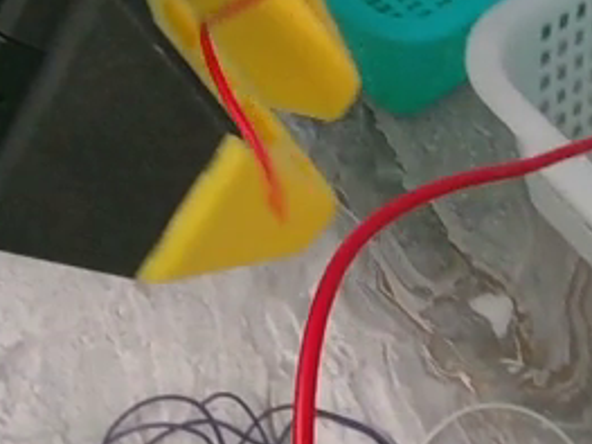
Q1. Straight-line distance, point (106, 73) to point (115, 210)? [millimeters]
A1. 26 mm

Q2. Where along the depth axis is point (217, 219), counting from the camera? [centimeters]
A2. 15.9 cm

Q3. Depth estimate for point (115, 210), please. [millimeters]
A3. 158 mm

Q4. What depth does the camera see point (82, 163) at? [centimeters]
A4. 15.4 cm

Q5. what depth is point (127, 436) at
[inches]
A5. 15.1 in

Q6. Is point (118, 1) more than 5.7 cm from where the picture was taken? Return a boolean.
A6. True

